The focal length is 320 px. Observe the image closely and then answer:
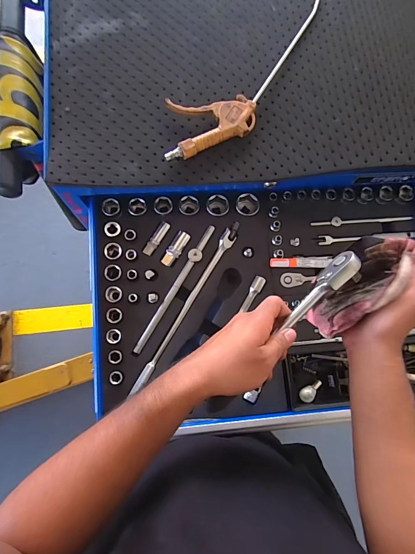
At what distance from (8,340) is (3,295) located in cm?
22.7

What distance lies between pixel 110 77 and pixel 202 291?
37.4 cm

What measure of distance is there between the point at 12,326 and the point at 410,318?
4.871ft

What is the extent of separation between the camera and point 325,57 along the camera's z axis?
546 mm

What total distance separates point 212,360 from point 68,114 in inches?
17.58

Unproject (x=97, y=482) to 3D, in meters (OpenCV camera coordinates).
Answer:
(-0.103, 0.194, 0.292)

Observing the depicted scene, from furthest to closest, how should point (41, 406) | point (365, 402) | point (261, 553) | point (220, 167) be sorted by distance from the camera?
point (41, 406)
point (220, 167)
point (365, 402)
point (261, 553)

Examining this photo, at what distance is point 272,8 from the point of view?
579mm

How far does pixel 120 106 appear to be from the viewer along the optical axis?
1.707 ft

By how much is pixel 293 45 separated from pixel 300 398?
59.2cm

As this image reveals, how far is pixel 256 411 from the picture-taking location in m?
0.494

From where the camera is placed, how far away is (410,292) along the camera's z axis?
350 mm

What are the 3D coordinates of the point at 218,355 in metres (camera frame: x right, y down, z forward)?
(0.011, 0.079, 0.315)

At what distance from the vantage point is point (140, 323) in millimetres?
517

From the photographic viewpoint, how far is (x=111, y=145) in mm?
501

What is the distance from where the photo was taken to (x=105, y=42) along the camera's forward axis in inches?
21.60

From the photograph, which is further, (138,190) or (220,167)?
(138,190)

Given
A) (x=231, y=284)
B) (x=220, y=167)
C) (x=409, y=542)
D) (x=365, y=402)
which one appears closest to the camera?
(x=409, y=542)

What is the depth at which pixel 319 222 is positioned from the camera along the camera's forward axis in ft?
1.911

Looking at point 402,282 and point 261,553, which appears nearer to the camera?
point 261,553

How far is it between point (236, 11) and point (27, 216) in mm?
1261

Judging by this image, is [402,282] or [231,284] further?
[231,284]

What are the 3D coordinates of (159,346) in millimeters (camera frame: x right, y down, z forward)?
(-77, 114, 515)
